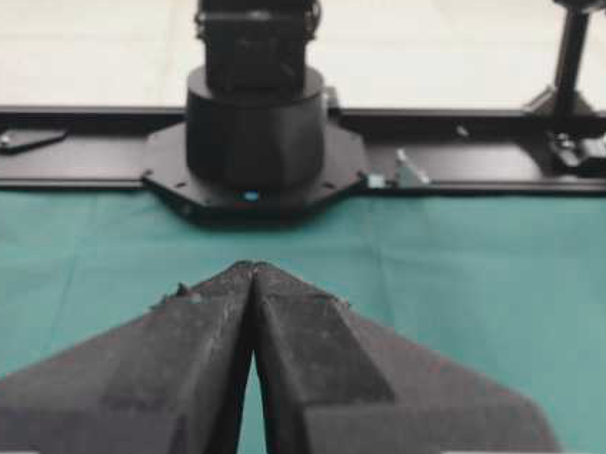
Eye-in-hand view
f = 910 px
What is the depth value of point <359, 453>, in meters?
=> I'd say 0.057 meters.
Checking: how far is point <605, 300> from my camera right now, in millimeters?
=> The depth is 632 millimeters.
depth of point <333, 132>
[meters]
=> Depth: 0.795 meters.
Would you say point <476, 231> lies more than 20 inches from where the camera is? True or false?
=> True
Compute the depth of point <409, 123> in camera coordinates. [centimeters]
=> About 85.7 centimeters from the camera.
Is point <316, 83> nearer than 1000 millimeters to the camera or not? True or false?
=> True
